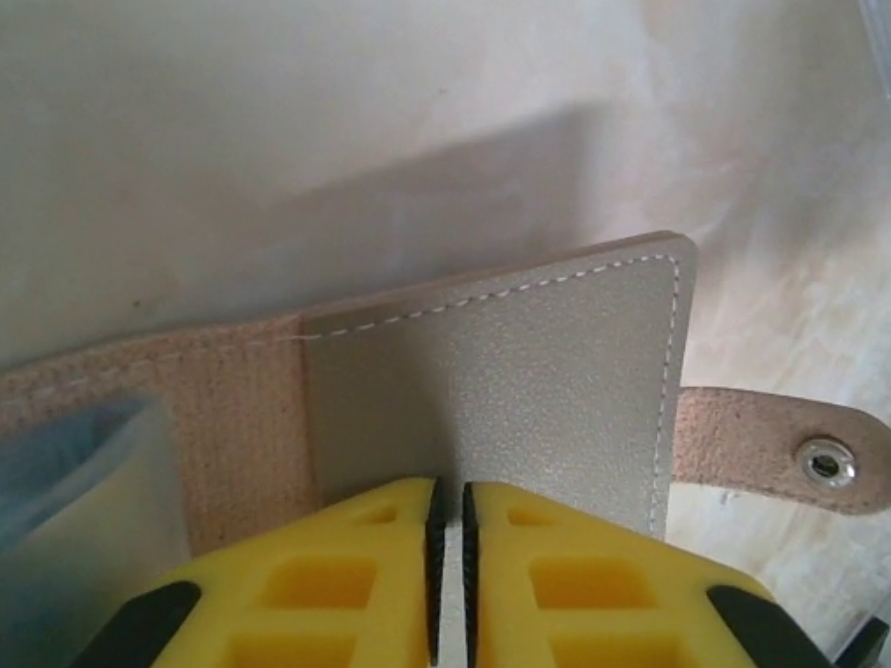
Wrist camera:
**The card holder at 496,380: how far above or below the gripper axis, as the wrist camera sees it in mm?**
up 14

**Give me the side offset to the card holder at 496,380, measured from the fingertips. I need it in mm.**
right 6

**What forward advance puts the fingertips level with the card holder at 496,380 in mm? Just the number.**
11

